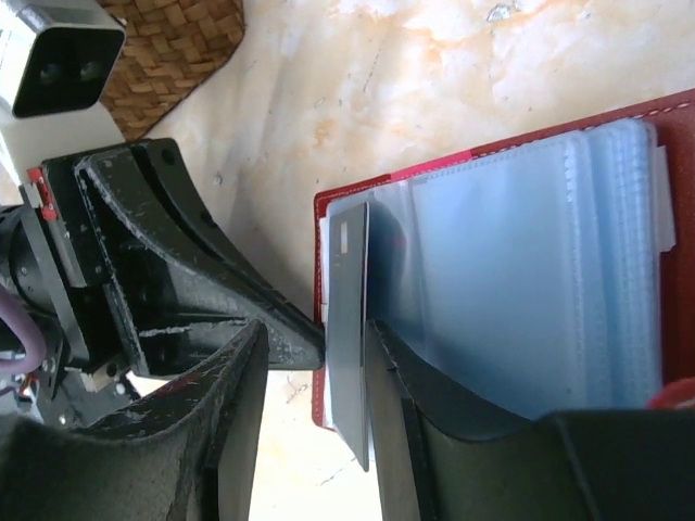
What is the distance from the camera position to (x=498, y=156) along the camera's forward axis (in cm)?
12.3

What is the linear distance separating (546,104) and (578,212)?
0.06m

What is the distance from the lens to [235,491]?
0.295 ft

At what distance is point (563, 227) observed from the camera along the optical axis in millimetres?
111

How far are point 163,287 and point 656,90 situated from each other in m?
0.19

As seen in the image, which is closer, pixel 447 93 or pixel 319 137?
pixel 447 93

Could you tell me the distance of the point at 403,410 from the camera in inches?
3.16

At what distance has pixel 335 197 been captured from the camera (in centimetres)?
20.3

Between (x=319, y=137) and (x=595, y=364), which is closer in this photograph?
(x=595, y=364)

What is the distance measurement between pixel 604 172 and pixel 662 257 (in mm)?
25

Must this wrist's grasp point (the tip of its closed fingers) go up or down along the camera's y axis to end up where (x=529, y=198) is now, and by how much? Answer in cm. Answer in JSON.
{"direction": "up", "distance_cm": 3.7}

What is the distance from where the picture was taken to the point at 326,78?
0.22m

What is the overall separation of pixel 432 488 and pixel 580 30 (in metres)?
0.14

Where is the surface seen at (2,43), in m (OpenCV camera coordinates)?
(-0.121, -0.076, 0.159)

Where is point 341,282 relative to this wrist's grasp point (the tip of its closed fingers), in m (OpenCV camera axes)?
(0.007, -0.014, 0.015)

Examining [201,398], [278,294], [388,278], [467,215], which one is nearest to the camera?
[201,398]

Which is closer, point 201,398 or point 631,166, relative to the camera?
point 201,398

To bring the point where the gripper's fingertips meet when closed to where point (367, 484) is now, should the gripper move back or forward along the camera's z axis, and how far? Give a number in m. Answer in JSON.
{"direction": "forward", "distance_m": 0.043}

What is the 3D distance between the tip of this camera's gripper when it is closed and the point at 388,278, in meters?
0.03

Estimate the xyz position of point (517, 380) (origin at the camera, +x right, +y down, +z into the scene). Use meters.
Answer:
(0.043, 0.031, 0.121)

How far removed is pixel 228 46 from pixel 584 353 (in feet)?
0.78

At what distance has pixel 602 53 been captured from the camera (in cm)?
14.2

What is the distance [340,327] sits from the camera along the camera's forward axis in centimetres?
16.9

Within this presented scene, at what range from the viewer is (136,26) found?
0.753 feet

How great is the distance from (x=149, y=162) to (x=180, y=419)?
152 mm

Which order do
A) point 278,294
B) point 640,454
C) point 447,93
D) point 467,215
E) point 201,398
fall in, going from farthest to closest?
point 278,294 → point 447,93 → point 467,215 → point 201,398 → point 640,454

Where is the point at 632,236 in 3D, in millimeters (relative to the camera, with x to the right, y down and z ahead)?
(62, -5, 104)
